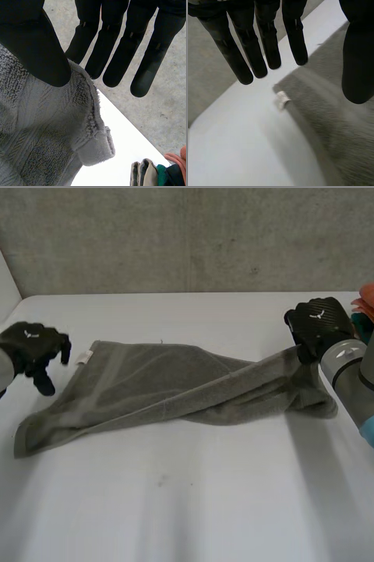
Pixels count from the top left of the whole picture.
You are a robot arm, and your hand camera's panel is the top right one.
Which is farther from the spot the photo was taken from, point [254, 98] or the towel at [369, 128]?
I think point [254, 98].

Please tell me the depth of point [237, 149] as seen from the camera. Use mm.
329 millimeters or so.

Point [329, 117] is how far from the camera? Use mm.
I'd say 239 millimeters.

